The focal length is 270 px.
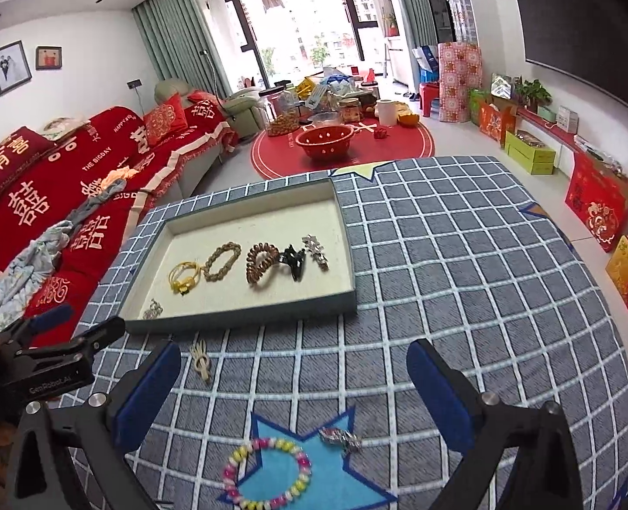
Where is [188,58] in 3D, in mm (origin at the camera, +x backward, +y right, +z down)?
(-2363, -1455, -2444)

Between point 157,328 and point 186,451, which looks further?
point 157,328

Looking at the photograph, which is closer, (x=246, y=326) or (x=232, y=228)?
(x=246, y=326)

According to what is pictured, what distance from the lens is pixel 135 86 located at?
203.0 centimetres

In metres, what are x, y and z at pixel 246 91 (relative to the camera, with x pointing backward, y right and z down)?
(-2.485, -0.699, -1.805)

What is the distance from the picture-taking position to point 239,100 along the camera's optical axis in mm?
2120

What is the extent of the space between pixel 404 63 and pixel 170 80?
9.641ft

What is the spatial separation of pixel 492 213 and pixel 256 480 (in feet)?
1.35

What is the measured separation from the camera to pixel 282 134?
1096mm

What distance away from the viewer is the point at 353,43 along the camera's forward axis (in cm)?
342.3

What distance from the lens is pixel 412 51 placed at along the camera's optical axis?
2.34m

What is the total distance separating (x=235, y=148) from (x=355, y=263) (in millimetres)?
2524

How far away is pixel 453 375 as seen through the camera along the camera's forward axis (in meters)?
0.08

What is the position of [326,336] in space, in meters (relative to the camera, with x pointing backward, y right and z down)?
(-0.242, 0.013, 0.075)

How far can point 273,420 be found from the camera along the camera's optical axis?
19.0 cm

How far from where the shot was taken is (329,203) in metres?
0.39

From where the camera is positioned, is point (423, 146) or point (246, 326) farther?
point (423, 146)

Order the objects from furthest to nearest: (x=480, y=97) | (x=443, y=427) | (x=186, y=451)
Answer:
(x=480, y=97)
(x=186, y=451)
(x=443, y=427)

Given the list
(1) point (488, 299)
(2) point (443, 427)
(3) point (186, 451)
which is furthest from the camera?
(1) point (488, 299)

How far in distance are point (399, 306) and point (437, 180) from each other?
251mm

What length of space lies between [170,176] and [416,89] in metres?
3.01

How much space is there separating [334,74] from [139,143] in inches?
62.32

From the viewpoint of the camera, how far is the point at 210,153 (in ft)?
6.21
